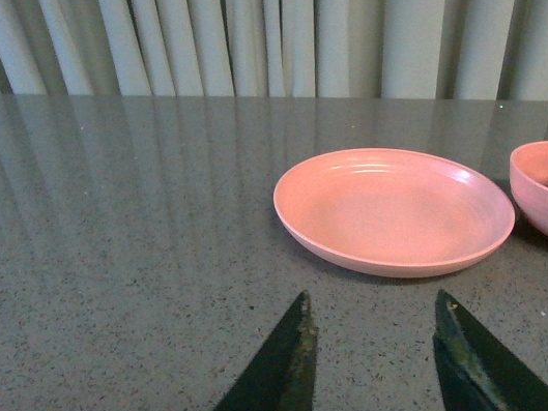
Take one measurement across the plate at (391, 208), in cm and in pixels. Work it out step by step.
True span: about 18.6 cm
Edges: (274, 205), (513, 221)
Span in pixels = sqrt((513 - 274)^2 + (221 - 205)^2) = 240 px
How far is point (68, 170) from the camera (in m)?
0.453
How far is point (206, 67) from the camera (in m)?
0.704
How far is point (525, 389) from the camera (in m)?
0.066
